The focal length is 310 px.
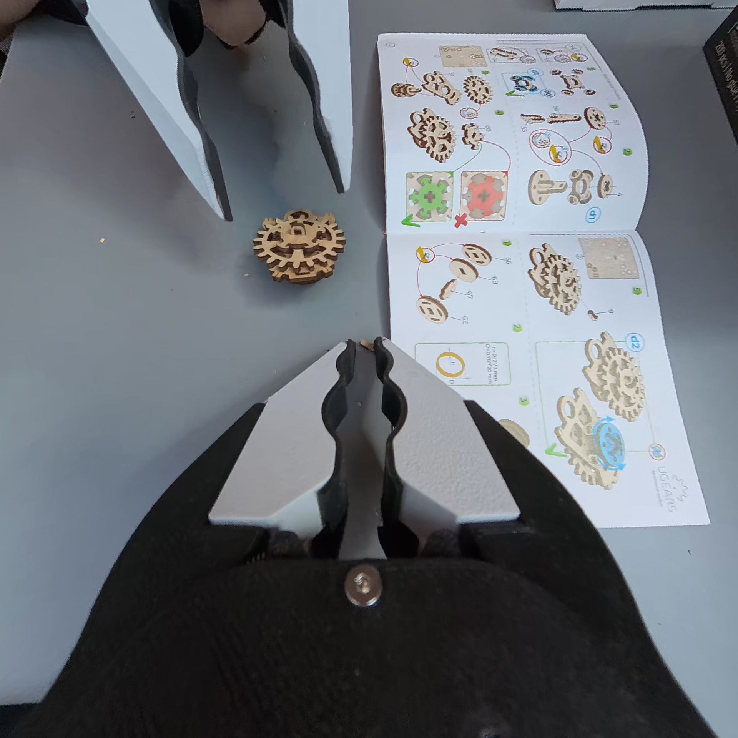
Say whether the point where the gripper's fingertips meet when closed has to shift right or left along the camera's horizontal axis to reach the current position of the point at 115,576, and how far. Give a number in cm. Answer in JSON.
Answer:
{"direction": "left", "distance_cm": 4.3}

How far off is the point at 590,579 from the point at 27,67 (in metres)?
0.373

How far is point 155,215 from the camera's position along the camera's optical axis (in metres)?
0.176

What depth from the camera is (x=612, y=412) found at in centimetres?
15.3

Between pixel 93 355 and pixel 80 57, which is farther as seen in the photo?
pixel 80 57

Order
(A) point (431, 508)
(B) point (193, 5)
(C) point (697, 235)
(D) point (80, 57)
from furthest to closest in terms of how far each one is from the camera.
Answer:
(D) point (80, 57)
(C) point (697, 235)
(B) point (193, 5)
(A) point (431, 508)

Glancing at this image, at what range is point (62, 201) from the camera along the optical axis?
17.7 cm

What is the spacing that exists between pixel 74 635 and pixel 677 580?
0.260 metres

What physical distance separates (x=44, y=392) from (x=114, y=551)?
85 millimetres

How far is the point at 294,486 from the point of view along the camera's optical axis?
0.070 metres

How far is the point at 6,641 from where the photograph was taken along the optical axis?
12.8cm

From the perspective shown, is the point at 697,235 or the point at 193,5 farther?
the point at 697,235

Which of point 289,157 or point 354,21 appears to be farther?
point 354,21

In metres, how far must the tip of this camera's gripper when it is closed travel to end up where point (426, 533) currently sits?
0.098

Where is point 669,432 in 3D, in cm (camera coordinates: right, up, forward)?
(14.7, -3.1, 15.1)

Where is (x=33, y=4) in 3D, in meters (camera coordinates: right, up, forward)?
(-0.217, 0.236, 0.201)

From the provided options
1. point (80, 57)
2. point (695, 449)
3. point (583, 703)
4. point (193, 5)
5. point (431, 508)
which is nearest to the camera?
point (583, 703)

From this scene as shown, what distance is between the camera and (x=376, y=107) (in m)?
0.195

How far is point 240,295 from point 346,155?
0.282 ft

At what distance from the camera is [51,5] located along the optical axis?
0.664 ft

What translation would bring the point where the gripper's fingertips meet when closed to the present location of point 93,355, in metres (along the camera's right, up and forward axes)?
(-0.138, -0.006, 0.004)

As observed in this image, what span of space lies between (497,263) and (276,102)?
0.171 metres

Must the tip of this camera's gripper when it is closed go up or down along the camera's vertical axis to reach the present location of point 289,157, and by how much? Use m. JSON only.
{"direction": "up", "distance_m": 0.114}

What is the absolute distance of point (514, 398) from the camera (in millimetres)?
154

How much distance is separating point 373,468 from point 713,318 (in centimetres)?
19.8

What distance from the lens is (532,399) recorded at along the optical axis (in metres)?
0.154

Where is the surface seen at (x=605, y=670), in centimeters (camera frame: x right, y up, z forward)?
(3.2, -4.0, 4.1)
